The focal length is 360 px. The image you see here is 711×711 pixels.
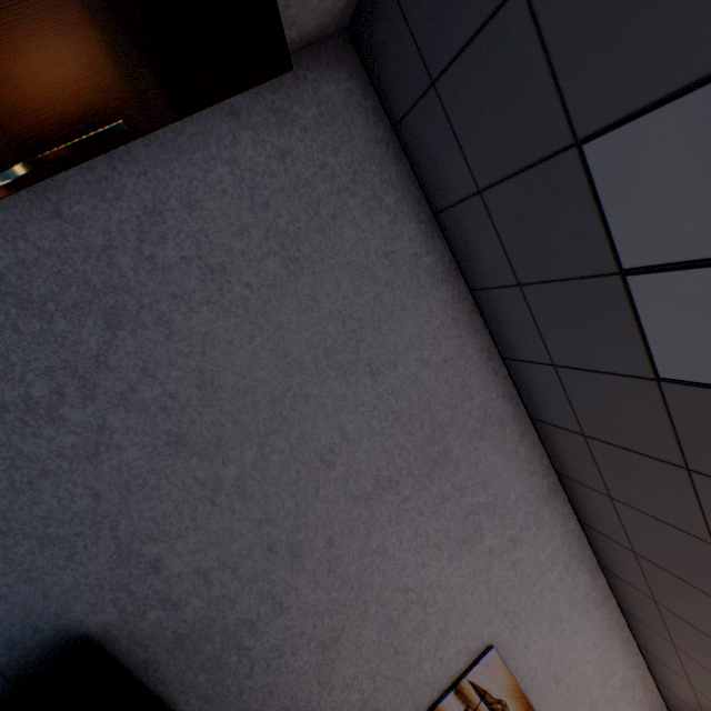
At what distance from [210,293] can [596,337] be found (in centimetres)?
180

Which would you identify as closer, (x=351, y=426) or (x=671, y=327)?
(x=671, y=327)

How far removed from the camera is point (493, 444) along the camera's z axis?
238 centimetres

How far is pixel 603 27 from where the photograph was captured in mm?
990

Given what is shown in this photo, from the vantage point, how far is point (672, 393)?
1458 mm

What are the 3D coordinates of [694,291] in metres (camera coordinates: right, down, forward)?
(1.13, -0.21, 1.18)

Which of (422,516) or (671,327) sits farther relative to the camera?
(422,516)

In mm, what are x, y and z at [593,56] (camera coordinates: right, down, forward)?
(700, -879, 1044)

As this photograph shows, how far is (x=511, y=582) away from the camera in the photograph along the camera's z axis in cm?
255

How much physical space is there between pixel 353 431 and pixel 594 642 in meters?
2.92

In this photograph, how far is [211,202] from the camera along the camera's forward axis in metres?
1.67

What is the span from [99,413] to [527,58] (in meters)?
2.17

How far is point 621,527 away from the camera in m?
2.30

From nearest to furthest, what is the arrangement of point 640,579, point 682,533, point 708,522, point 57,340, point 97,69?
point 97,69
point 57,340
point 708,522
point 682,533
point 640,579

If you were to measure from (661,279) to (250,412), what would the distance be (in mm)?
1795

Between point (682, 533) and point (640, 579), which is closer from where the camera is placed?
point (682, 533)

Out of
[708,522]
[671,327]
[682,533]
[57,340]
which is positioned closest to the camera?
[671,327]

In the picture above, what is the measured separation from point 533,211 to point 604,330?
0.60m

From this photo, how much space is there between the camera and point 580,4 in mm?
1004

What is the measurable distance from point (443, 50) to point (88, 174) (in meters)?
1.55

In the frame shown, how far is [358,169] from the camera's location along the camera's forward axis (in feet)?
6.19

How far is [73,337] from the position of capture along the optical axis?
154cm

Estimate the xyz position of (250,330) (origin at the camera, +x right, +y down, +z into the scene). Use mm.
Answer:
(-526, -125, 1780)
